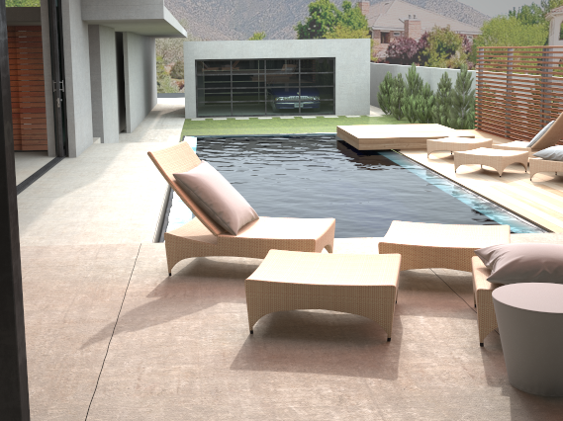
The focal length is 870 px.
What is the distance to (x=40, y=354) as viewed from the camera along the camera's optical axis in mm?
4288

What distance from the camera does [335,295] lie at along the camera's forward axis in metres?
4.46

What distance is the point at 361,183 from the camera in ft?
38.2

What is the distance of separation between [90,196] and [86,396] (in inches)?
285

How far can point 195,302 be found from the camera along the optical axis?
16.9 ft

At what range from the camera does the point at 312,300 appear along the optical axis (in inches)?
177

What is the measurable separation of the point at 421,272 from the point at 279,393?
2.27 m

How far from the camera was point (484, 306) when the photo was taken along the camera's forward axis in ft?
14.3

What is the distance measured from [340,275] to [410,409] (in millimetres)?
1189

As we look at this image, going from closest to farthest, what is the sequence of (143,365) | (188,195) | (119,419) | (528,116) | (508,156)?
1. (119,419)
2. (143,365)
3. (188,195)
4. (508,156)
5. (528,116)

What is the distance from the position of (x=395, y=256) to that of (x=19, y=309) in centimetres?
273

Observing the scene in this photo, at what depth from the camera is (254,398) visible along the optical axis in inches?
147

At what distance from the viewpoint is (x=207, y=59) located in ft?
104

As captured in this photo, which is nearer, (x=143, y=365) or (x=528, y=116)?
(x=143, y=365)

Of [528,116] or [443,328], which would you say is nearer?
[443,328]

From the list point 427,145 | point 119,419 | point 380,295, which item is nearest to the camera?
point 119,419

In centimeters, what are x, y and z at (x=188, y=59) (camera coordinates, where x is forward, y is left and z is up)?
(3144, 337, 547)

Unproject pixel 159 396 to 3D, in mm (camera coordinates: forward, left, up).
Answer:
(3762, 525, -803)

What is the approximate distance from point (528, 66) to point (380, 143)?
3.07 metres

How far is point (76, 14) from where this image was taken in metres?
15.1

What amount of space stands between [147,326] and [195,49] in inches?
1084

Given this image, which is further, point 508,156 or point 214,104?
point 214,104

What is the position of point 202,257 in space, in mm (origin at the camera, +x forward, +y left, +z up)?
(6274, 571, -337)
